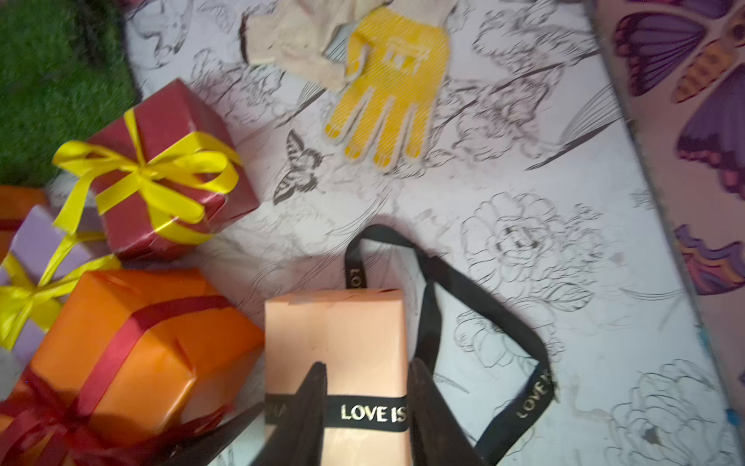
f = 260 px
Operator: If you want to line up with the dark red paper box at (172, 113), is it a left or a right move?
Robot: left
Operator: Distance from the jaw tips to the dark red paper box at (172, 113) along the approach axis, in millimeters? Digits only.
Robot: 224
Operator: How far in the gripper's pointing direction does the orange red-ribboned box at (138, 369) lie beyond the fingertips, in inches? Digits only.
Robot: 2.9
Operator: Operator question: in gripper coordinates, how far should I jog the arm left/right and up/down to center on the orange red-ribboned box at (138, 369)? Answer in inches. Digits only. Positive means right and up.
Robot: [-7.1, -3.8]
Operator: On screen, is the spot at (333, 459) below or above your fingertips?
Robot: below
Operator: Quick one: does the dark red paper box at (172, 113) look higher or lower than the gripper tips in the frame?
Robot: higher
